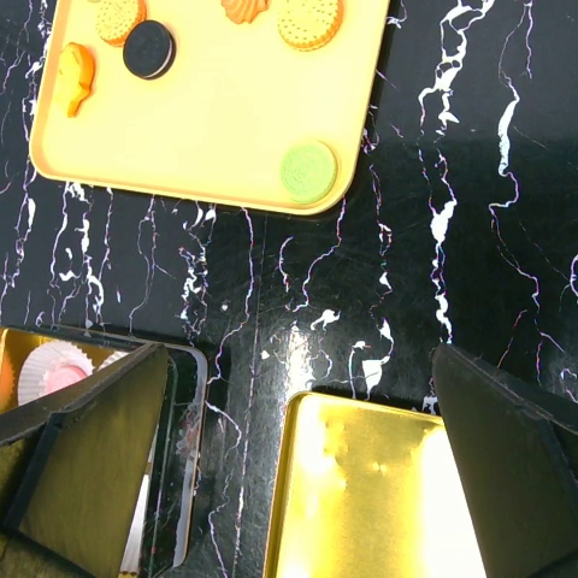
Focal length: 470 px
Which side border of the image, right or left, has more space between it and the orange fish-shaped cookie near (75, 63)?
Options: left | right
right
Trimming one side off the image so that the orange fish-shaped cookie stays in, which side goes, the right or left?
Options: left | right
right
